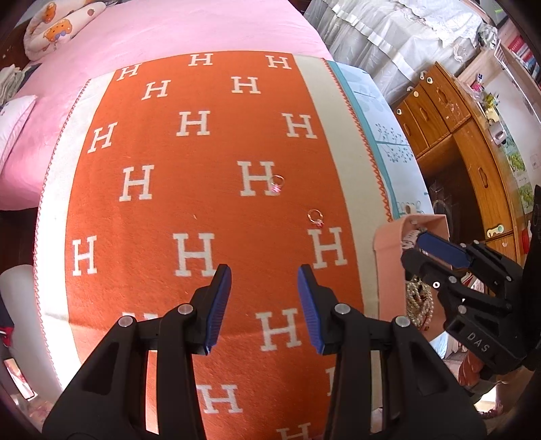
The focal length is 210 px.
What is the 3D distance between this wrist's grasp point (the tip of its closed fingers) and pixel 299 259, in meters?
0.10

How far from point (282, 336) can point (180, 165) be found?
0.23 metres

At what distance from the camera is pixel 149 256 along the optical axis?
199 millimetres

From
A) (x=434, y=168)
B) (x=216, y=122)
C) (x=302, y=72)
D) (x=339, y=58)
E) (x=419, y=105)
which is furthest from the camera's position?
(x=339, y=58)

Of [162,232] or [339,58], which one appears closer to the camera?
[162,232]

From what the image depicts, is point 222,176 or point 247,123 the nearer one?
point 222,176

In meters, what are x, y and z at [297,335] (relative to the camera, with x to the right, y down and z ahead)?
(0.036, 0.136, 0.200)

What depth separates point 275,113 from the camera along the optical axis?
284 millimetres

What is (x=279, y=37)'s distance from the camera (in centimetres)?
59.0

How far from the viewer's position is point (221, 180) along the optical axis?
23.9cm

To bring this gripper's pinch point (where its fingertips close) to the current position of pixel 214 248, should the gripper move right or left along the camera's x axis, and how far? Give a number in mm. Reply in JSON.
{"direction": "left", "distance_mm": 53}

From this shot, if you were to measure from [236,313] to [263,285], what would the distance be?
4.2 cm

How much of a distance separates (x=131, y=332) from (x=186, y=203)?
0.588ft

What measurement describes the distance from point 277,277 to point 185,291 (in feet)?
0.33

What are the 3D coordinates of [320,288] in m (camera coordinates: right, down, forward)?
(0.028, 0.038, 0.097)

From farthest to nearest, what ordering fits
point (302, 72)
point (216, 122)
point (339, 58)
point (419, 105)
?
1. point (339, 58)
2. point (419, 105)
3. point (302, 72)
4. point (216, 122)

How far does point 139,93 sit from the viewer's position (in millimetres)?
262

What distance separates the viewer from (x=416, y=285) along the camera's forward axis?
0.22 metres

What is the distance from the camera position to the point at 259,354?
18.7cm

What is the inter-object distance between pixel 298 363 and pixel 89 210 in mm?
318

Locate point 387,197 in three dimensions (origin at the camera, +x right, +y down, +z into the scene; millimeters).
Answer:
(187, -23, 277)

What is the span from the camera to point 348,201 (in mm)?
260

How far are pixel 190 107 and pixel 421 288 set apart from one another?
426 mm

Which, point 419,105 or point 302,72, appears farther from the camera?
point 419,105

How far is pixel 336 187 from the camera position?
0.862 feet

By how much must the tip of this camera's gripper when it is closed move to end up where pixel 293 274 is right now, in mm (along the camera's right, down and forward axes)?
(31, 33, 90)

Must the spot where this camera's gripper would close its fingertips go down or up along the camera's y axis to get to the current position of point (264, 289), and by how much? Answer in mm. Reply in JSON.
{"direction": "down", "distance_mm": 46}
